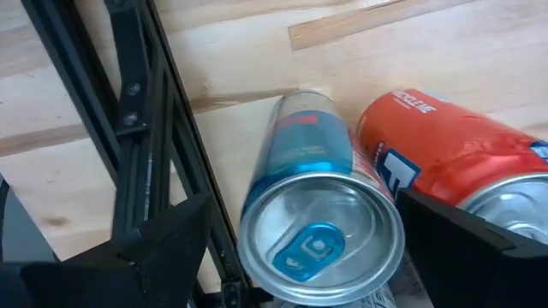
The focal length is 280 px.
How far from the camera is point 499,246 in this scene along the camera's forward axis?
62 millimetres

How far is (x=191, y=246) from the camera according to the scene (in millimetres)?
86

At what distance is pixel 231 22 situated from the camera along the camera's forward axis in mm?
189

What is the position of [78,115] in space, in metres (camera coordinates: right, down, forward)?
(-0.160, -0.033, 0.223)

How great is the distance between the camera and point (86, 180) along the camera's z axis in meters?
0.25

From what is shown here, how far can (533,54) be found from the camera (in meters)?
0.18

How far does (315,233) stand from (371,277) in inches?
1.06

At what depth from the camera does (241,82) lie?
0.20 metres

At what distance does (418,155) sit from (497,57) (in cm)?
12.4

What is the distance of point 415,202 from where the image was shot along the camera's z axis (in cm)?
9.2

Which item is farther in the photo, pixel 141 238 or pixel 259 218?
pixel 259 218

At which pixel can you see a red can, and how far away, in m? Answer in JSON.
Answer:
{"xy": [445, 162], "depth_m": 0.113}

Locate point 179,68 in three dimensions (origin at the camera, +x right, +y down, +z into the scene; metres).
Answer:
(-0.071, -0.064, 0.203)

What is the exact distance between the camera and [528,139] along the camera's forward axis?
0.11m

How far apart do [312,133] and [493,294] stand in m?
0.08

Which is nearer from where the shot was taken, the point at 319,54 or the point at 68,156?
the point at 319,54

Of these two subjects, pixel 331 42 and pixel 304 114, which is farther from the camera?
pixel 331 42

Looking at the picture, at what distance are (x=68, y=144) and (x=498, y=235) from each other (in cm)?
28.6

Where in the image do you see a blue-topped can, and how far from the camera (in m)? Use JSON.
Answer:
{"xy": [321, 227], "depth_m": 0.095}
